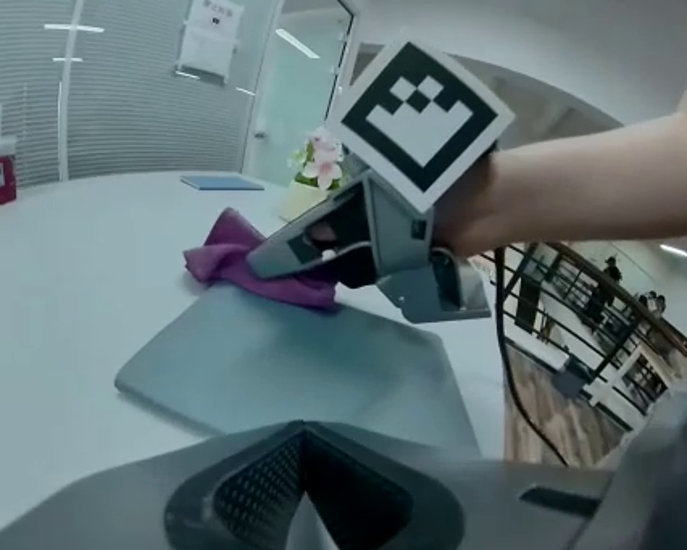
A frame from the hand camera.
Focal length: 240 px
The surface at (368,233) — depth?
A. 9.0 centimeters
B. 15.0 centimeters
B
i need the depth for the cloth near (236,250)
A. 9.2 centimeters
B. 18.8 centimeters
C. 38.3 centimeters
B
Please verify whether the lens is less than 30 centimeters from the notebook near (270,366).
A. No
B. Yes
B
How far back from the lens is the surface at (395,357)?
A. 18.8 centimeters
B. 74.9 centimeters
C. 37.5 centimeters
A
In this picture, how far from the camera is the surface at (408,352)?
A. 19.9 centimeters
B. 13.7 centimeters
A
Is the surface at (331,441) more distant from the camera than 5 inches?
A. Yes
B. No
B
